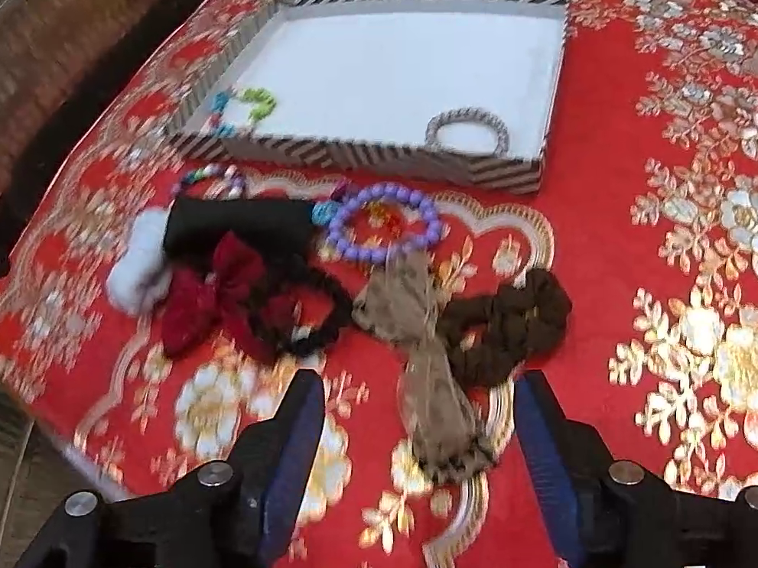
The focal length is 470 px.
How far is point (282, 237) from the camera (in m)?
0.305
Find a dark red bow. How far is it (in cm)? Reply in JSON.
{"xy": [200, 305], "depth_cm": 29.3}
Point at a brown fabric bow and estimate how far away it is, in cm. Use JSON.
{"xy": [396, 308], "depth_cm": 26.1}
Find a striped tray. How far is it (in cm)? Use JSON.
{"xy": [281, 149], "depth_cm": 34.2}
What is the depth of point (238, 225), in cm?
30.3
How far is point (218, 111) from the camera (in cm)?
42.0
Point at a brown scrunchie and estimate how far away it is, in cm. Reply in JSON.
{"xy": [528, 319], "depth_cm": 23.4}
